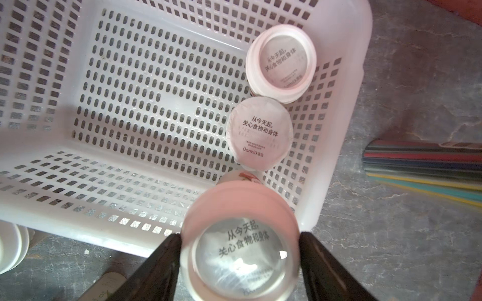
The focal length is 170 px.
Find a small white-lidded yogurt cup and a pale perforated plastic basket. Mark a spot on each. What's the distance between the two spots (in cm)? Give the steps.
Small white-lidded yogurt cup: pixel (282, 52), depth ≈ 17.5 cm
Pale perforated plastic basket: pixel (124, 85), depth ≈ 23.5 cm
Offset across the image ≈ 20.3 cm
Depth offset = 23.5 − 17.5 = 6.0 cm
Distance = √(offset across the image² + depth offset²) = √(20.3² + 6.0²) = 21.2 cm
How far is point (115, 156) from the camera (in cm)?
23.7
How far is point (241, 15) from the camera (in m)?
0.20
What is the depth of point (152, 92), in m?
0.24
